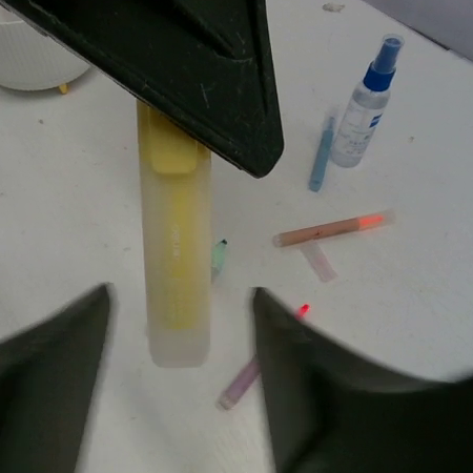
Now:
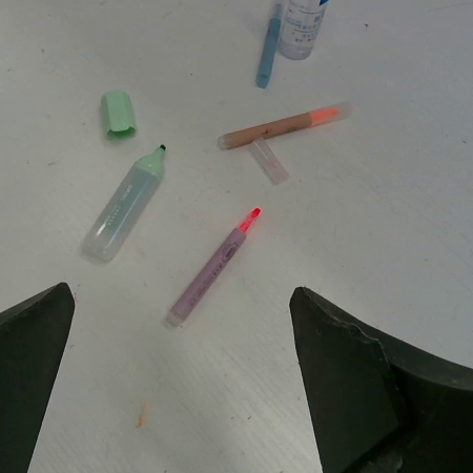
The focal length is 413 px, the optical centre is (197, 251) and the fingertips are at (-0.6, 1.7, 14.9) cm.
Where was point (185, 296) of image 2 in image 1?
[237, 382]
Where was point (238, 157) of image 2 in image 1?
[290, 254]
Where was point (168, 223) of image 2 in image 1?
[225, 311]
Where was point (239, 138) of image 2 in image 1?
[292, 237]
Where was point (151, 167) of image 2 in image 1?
[213, 260]
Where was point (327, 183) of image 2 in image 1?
[372, 284]
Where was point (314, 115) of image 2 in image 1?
[362, 220]
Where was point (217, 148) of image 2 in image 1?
[272, 245]
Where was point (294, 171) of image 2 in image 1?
[342, 271]
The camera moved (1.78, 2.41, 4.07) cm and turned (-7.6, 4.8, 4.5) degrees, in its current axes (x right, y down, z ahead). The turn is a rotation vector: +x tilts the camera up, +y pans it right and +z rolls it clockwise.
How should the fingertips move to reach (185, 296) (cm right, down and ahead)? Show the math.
In image 1: (237, 382)
Lens distortion: small
With the camera's turn undone = (237, 382) rotated by (7.6, -4.8, -4.5) degrees = (209, 321)
Shift in y = 321 − 296 = 25 px
Pixels from centre = 321 − 251 = 70 px
Depth = (focal length × move down − pixels from centre × move ahead) / shift = (413 × 2.41 − 70 × 4.07) / 25 = (995.33 − 284.9) / 25 = 710.43 / 25 = 28.4 cm
Right of the camera = (x − centre x) × depth / focal length = (185 − 197) × 28.4 / 413 = -0.8 cm
Down from the camera = (y − centre y) × depth / focal length = (296 − 251) × 28.4 / 413 = 3.1 cm
Offset = (right, down, depth) − fingertips = (-0.8, 3.1, 28.4) − (-0.6, 1.7, 14.9) = (-0.2, 1.4, 13.5) cm
Between the fingers? no
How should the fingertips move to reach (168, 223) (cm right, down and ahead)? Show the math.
In image 1: (225, 311)
Lens distortion: small
With the camera's turn undone = (225, 311) rotated by (7.6, -4.8, -4.5) degrees = (193, 255)
Shift in y = 255 − 223 = 32 px
Pixels from centre = 255 − 251 = 4 px
Depth = (focal length × move down − pixels from centre × move ahead) / shift = (413 × 2.41 − 4 × 4.07) / 32 = (995.33 − 16.28) / 32 = 979.05 / 32 = 30.6 cm
Right of the camera = (x − centre x) × depth / focal length = (168 − 197) × 30.6 / 413 = -2.1 cm
Down from the camera = (y − centre y) × depth / focal length = (223 − 251) × 30.6 / 413 = -2.1 cm
Offset = (right, down, depth) − fingertips = (-2.1, -2.1, 30.6) − (-0.6, 1.7, 14.9) = (-1.5, -3.8, 15.7) cm
Between the fingers? no
